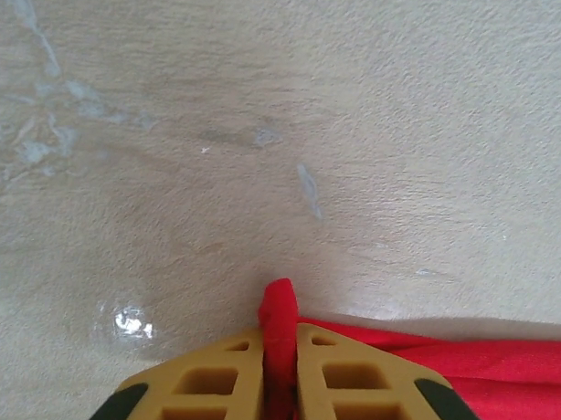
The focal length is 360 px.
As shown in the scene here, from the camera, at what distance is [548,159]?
0.09 meters

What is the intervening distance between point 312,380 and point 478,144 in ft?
0.21

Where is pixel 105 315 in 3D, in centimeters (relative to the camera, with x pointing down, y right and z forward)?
(2.6, -4.2, 8.5)

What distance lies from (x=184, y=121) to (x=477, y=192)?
7.2 centimetres

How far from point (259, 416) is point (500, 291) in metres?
0.08

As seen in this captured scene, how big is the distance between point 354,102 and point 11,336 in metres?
0.10

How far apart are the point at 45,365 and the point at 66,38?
7.7cm

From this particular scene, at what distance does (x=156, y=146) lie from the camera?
0.242 feet

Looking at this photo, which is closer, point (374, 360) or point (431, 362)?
point (374, 360)

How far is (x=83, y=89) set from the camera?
6.8 centimetres

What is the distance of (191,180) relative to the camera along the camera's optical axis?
7.7 centimetres

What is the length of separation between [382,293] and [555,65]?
0.07 meters

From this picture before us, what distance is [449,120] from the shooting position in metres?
0.08

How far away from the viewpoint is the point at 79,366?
0.09 meters

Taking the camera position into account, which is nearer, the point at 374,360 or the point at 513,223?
the point at 374,360

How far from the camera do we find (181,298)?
86 mm

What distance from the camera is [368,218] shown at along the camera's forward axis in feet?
0.28

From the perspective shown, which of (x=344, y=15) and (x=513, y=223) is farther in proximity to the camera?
(x=513, y=223)

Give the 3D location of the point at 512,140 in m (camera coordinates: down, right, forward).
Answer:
(-0.017, 0.056, 0.085)

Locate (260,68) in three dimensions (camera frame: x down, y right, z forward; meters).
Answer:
(-0.029, -0.004, 0.072)

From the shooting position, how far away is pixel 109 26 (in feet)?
0.21
